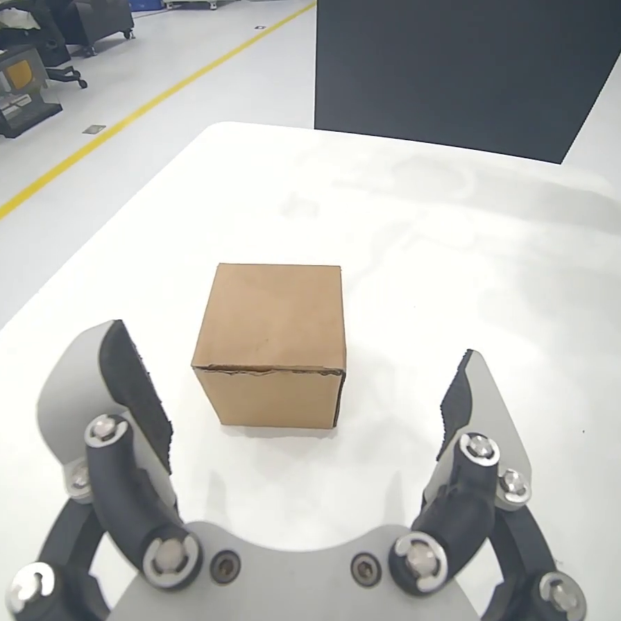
Planning a pinch grasp: is the carton narrower than the 20 centimetres finger gap? Yes or no? Answer: yes
farther from camera: the carton or the black panel? Answer: the black panel
